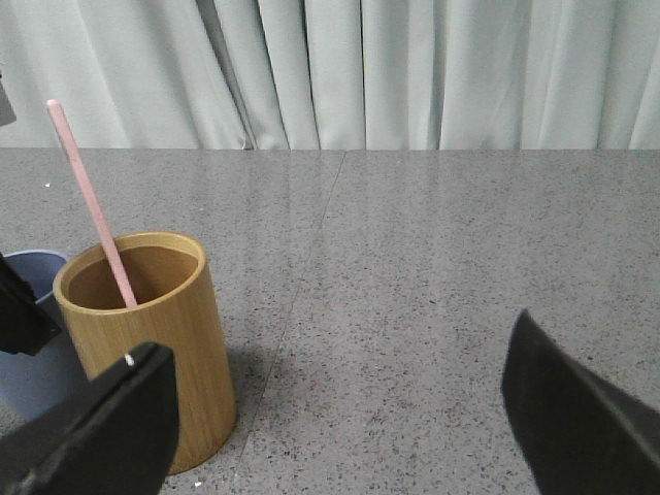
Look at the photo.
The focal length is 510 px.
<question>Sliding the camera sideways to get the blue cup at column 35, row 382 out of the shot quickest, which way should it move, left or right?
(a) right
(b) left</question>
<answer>a</answer>
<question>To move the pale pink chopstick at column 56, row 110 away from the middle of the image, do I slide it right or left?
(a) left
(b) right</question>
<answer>a</answer>
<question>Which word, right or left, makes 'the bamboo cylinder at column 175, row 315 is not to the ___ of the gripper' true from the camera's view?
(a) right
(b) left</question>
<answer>a</answer>
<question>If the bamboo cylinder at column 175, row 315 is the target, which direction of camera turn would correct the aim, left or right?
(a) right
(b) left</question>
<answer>b</answer>
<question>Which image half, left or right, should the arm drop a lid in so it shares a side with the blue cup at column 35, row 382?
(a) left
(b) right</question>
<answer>a</answer>
